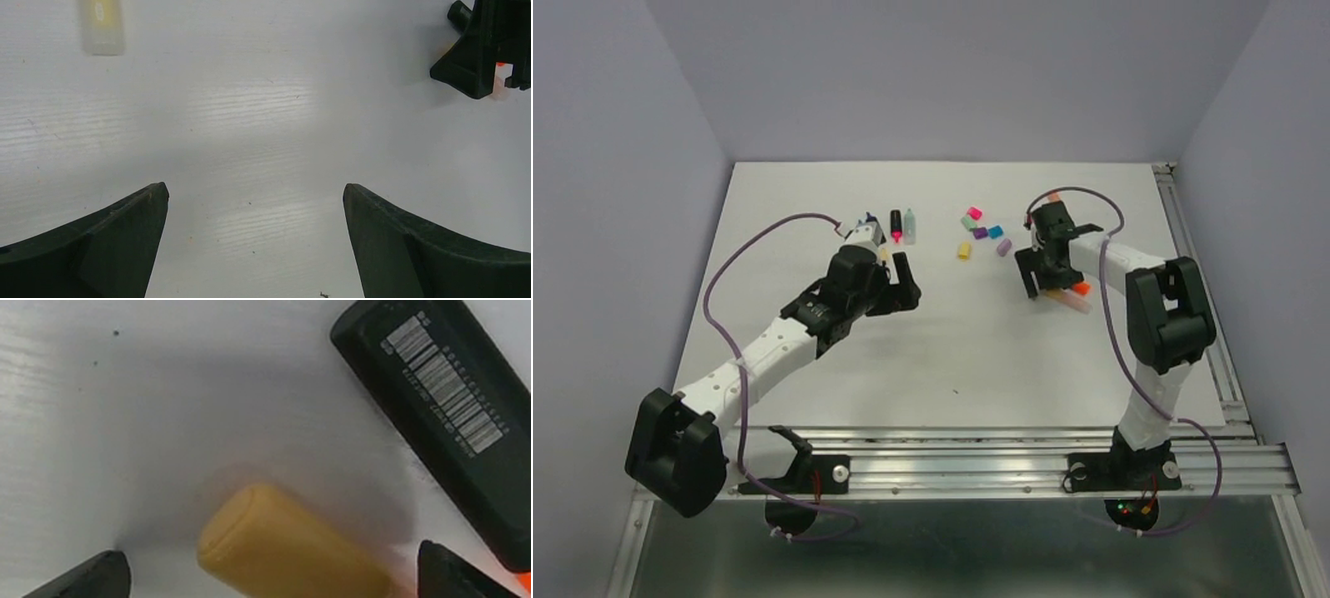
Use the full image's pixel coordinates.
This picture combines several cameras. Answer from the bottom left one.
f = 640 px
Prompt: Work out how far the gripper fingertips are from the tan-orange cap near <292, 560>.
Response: 1.5 cm

